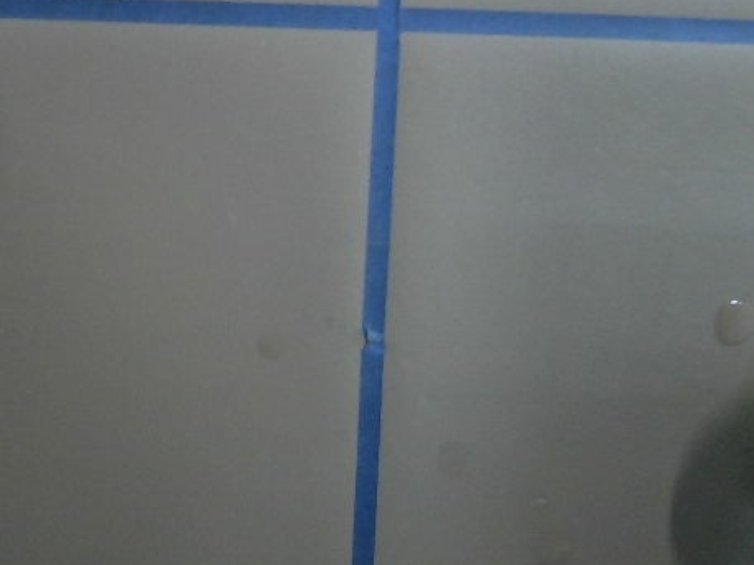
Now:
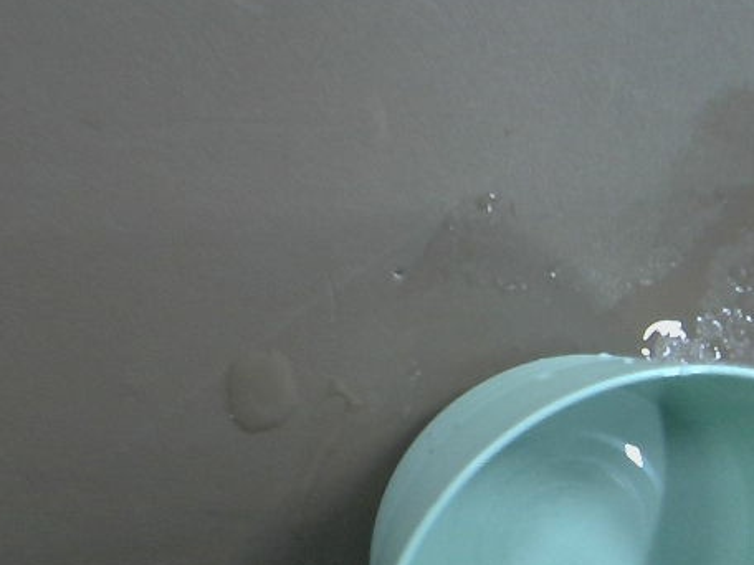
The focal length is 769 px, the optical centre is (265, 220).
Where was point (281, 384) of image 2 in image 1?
[746, 319]
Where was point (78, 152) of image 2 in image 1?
[659, 182]
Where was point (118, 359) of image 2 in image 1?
[661, 295]
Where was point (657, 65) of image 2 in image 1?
out of view
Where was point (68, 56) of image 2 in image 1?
[662, 131]
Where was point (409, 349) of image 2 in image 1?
out of view
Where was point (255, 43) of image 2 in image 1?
out of view
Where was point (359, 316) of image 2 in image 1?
out of view
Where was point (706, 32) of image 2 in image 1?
out of view
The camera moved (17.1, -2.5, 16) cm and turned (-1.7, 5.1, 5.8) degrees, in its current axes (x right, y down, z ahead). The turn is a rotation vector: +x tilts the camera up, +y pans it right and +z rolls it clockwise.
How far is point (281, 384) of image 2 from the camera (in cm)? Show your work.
Match in image 1: (746, 319)
Lens distortion: small
Without the rotation = (746, 319) rotated by (1.7, -5.1, -5.8) degrees = (661, 248)
Shift in x = 661 - 281 = 380 px
Pixels from centre = 661 - 265 = 396 px
Depth = (focal length * move right - pixels from centre * move ahead) / shift = (769 * 17.1 - 396 * 16) / 380 = (13149.9 - 6336) / 380 = 6813.9 / 380 = 17.9 cm
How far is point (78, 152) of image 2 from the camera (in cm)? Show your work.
Match in image 1: (659, 182)
Lens distortion: small
Without the rotation = (659, 182) rotated by (1.7, -5.1, -5.8) degrees = (570, 126)
Shift in x = 570 - 78 = 492 px
Pixels from centre = 570 - 265 = 305 px
Depth = (focal length * move right - pixels from centre * move ahead) / shift = (769 * 17.1 - 305 * 16) / 492 = (13149.9 - 4880) / 492 = 8269.9 / 492 = 16.8 cm
